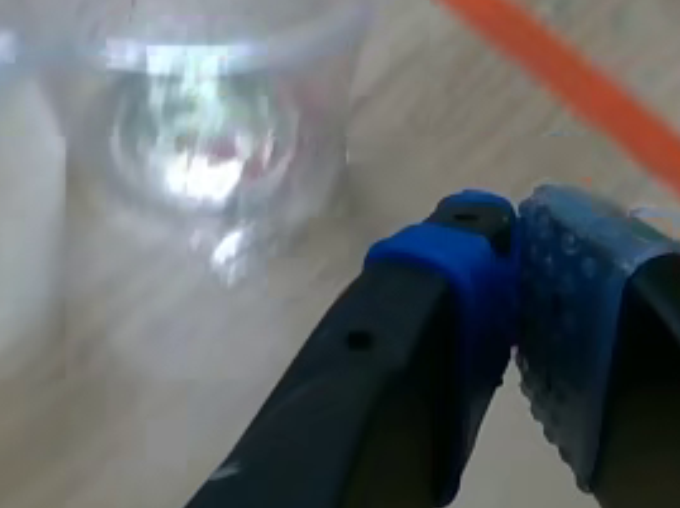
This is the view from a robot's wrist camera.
Input: How much distance separates the camera from the spot at x=302, y=142? Tell me briefly.
Output: Depth: 25.7 cm.
Input: How far is the spot at x=385, y=94 from me, looking through this camera? Tell me briefly.
Output: Roughly 30.0 cm.
Input: Guess how far the spot at x=1, y=34 is from the lens. Tell me briefly.
Output: Approximately 20.1 cm.
Input: How far from the camera would you say the spot at x=559, y=107 is? Tell me briefly.
Output: Approximately 30.3 cm.
Input: From this vantage point, how far off is the spot at x=413, y=72? Tell me briefly.
Output: About 30.5 cm from the camera.
Input: closer one? the spot at x=456, y=347 / the spot at x=534, y=92
Tell me briefly.
Output: The spot at x=456, y=347, it seems.
Input: what is distance between the spot at x=534, y=92 and the spot at x=1, y=34
Answer in a sentence.
Output: I'd say 16.5 cm.
